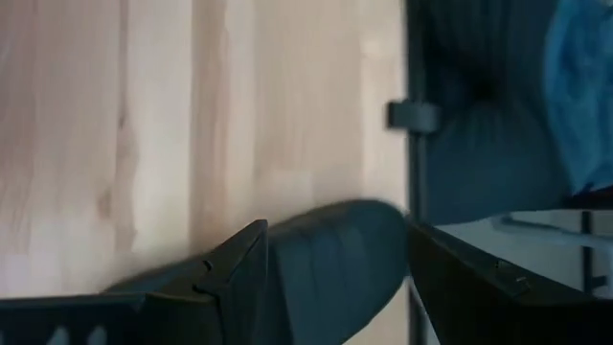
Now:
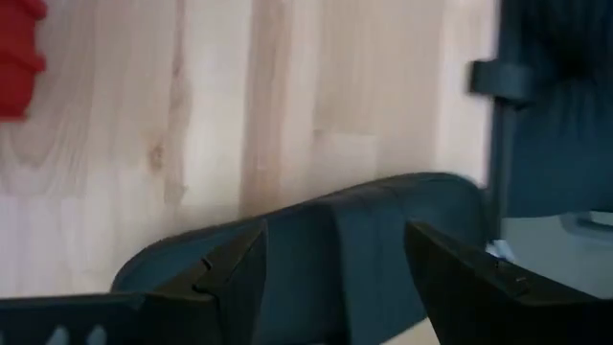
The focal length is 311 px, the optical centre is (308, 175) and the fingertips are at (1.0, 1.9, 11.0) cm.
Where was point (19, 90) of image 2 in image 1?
out of view
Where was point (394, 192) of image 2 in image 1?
[328, 220]
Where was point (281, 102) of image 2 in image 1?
[223, 146]
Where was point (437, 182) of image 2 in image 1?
[365, 209]
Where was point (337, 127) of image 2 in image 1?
[276, 166]
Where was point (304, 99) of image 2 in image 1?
[244, 143]
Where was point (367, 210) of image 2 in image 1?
[304, 240]
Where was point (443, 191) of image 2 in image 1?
[372, 216]
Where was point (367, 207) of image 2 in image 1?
[305, 236]
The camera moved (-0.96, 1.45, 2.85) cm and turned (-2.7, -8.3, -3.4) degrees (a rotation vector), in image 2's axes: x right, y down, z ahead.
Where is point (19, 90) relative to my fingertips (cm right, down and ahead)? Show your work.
Match in image 1: out of view, so can't triangulate
Depth by eye ≈ 17.2 cm
Right of the camera ≈ -16.2 cm
Down from the camera ≈ -4.8 cm
From the fingertips = (right, down, depth) − fingertips = (-16.2, -4.8, 17.2) − (1.0, 1.9, 11.0) = (-17.2, -6.7, 6.2) cm
Is that point where the fingertips would close? no
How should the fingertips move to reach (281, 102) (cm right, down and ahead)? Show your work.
Match in image 1: (223, 146)
Lens distortion: small
Corrected for the turn = (223, 146) rotated by (2.7, 8.3, 3.4) degrees = (272, 129)
Shift in y = 129 − 102 = 27 px
Pixels from centre = 129 − 175 = -46 px
Depth = (focal length × move down − pixels from centre × move ahead) ÷ shift = (311 × 1.45 − (-46) × 2.85) ÷ 27 = (450.95 − (-131.1)) ÷ 27 = 582.05 ÷ 27 = 21.6 cm
Right of the camera = (x − centre x) × depth ÷ focal length = (281 − 308) × 21.6 ÷ 311 = -1.9 cm
Down from the camera = (y − centre y) × depth ÷ focal length = (102 − 175) × 21.6 ÷ 311 = -5.1 cm
From the fingertips = (right, down, depth) − fingertips = (-1.9, -5.1, 21.6) − (1.0, 1.9, 11.0) = (-2.9, -7.0, 10.6) cm
Is that point where the fingertips would close? no
